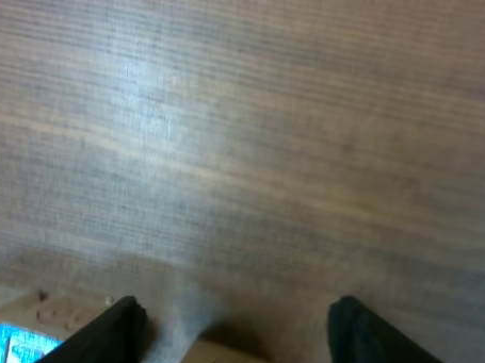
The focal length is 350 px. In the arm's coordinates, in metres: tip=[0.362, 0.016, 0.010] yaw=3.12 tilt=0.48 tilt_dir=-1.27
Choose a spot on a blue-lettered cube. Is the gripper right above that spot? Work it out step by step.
Blue-lettered cube: pixel (21, 346)
Where the gripper would land: (248, 294)
Gap right in the image ≈ -0.059 m
Gap up in the image ≈ -0.009 m
Image right, in the arm's axes = (cos(yaw), sin(yaw)) = (cos(3.12), sin(3.12)) = (-1.000, 0.022)
Image up, in the arm's axes = (-sin(yaw), cos(yaw)) = (-0.022, -1.000)
Move = gap right * image right + gap up * image up = -0.059 * (-1.000, 0.022) + (-0.009) * (-0.022, -1.000) = (0.059, 0.008) m
New position = tip + move = (0.362, 0.016) + (0.059, 0.008) = (0.421, 0.024) m
Length of the move = sqrt(0.059^2 + 0.008^2) = 0.060 m
Lined up (within 0.02 m)? 0.060 >= 0.02, so no
